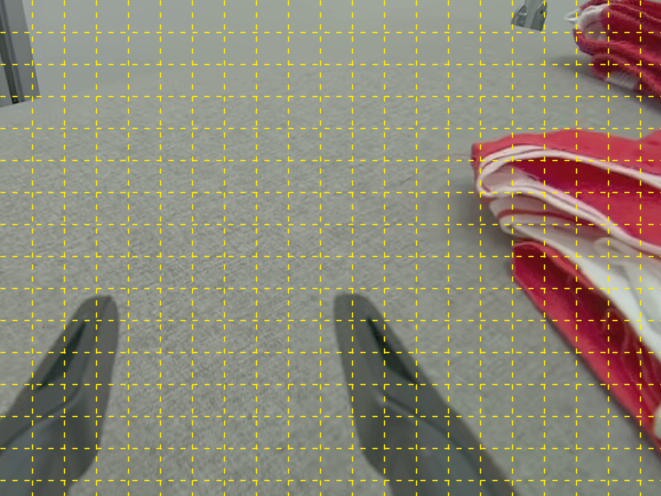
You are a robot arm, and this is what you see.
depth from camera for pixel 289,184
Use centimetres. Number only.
24.4
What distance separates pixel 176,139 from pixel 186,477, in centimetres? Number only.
18.1
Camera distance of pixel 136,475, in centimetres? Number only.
12.8
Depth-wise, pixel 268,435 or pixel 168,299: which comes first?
pixel 268,435
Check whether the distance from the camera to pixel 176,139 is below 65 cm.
Yes.
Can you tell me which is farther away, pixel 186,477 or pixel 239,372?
pixel 239,372
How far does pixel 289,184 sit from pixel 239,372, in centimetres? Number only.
10.8
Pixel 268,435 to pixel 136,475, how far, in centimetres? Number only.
3.5
